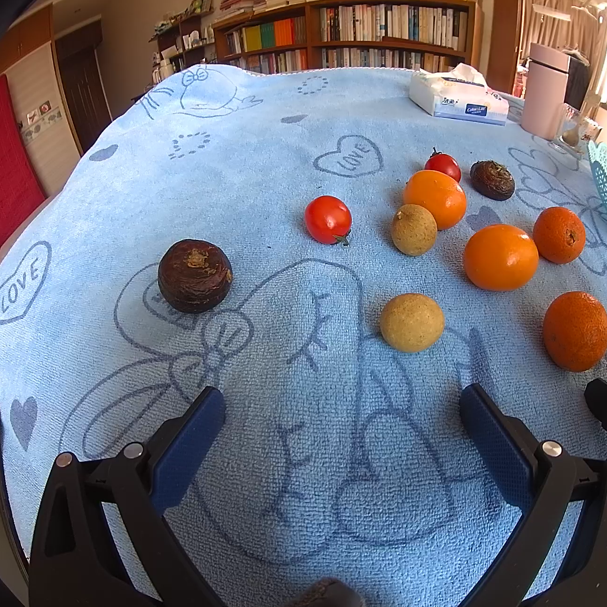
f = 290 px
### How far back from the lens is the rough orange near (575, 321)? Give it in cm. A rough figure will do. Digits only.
10

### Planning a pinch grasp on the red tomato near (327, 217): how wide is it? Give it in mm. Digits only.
26

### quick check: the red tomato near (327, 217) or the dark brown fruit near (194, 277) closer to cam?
dark brown fruit

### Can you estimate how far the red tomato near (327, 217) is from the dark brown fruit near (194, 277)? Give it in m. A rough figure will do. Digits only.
0.07

